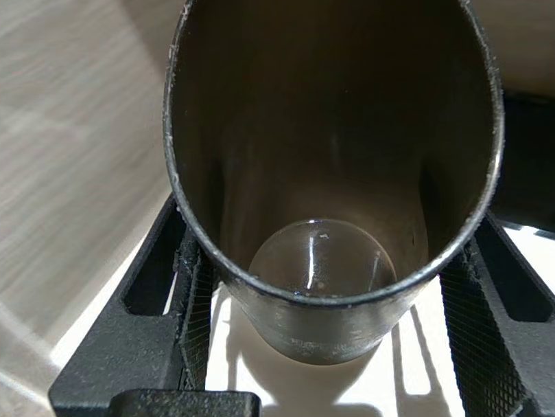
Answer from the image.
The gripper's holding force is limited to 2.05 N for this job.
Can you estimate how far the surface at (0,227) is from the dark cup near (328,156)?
Approximately 4.4 in.
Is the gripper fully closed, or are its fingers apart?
Open, with fingers apart
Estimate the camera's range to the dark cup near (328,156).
Looks like 4.9 in.
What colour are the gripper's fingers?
The gripper's fingers are black.
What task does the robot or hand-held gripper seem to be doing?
It seems to be grasping or placing a round, open-topped container.
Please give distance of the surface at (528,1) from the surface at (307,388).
About 8.2 in, straight-line.
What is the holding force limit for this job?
The holding force limit is 2.05 N.
